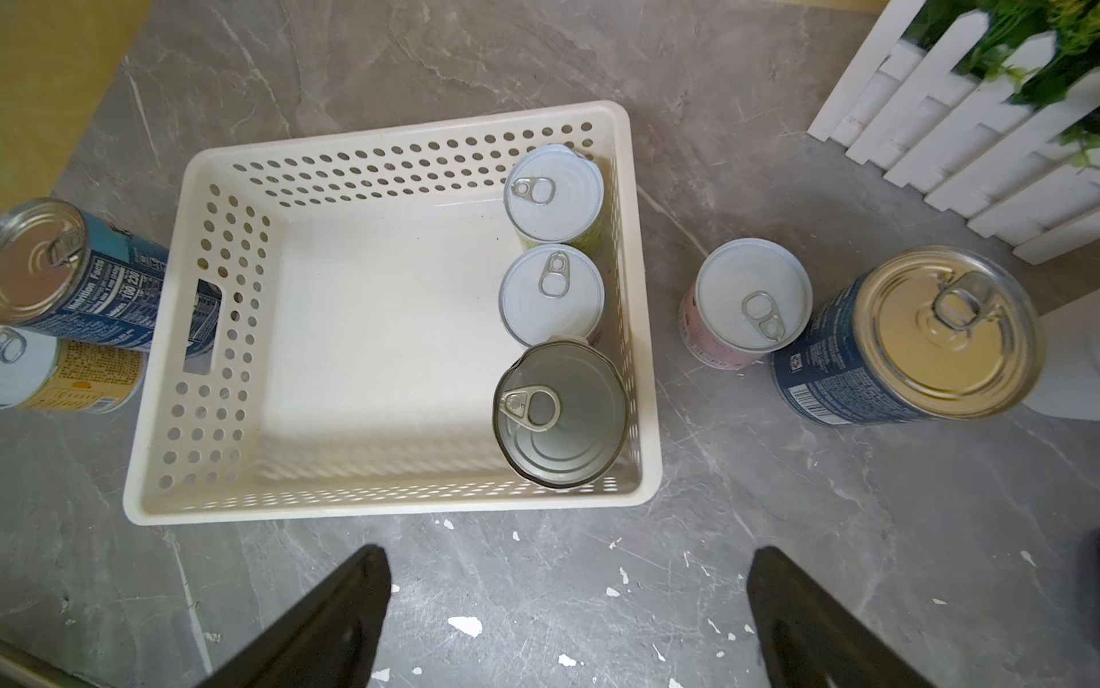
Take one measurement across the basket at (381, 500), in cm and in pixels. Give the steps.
Real span ≈ 34.5 cm
Edge pixels: (157, 322), (647, 302)
Span in the image = √((647 − 157)² + (322 − 302)²) = 490 px
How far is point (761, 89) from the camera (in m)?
0.363
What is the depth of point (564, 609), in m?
0.283
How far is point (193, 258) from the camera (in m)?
0.293
